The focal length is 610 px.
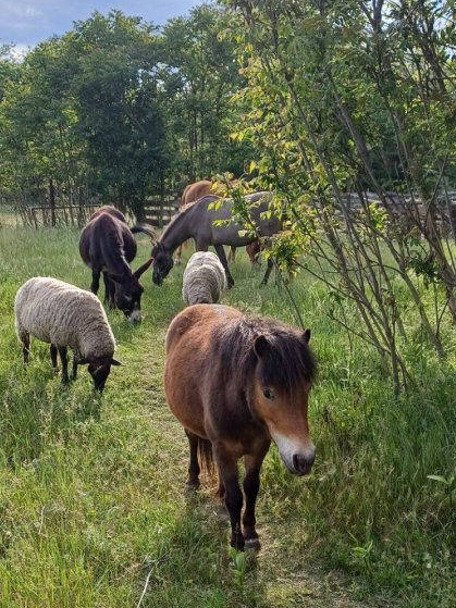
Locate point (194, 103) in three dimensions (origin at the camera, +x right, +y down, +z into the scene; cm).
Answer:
(-123, -771, 2562)

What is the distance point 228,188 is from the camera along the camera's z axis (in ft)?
19.4

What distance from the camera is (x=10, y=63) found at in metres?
54.1

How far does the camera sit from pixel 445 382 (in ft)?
17.1

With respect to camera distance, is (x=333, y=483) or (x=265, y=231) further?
(x=265, y=231)

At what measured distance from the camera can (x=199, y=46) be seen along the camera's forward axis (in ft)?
85.2

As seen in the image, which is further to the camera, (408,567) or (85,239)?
(85,239)

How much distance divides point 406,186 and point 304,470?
3023mm

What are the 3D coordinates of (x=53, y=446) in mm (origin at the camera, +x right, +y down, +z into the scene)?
(-1431, 1192, 5060)

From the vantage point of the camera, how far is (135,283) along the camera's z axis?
10360mm

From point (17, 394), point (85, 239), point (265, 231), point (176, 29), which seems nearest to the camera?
point (17, 394)

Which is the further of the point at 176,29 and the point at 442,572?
the point at 176,29

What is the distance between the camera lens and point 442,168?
4.66 meters

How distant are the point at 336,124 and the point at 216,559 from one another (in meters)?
3.69

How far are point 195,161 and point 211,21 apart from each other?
5130 millimetres

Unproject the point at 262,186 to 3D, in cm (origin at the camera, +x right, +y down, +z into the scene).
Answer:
(35, -108, 600)

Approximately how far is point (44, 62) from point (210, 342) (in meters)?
26.8

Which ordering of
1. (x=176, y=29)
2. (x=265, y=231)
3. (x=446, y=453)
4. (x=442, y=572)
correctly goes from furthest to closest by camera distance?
(x=176, y=29)
(x=265, y=231)
(x=446, y=453)
(x=442, y=572)

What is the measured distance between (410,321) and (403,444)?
310 cm

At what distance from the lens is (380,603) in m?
3.20

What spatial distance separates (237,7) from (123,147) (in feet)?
67.3

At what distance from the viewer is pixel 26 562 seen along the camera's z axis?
10.9ft

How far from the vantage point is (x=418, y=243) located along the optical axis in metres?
5.35
